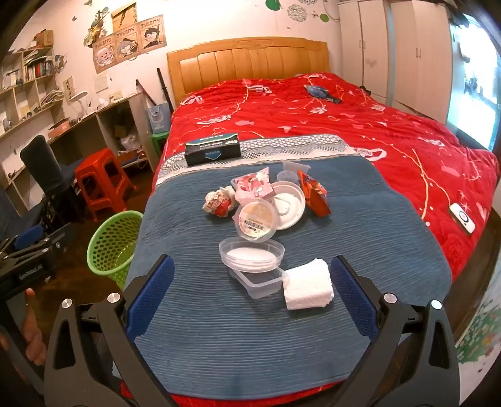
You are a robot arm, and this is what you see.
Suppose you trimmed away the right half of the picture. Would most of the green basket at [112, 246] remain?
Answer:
yes
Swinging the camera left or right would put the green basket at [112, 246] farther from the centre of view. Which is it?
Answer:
right
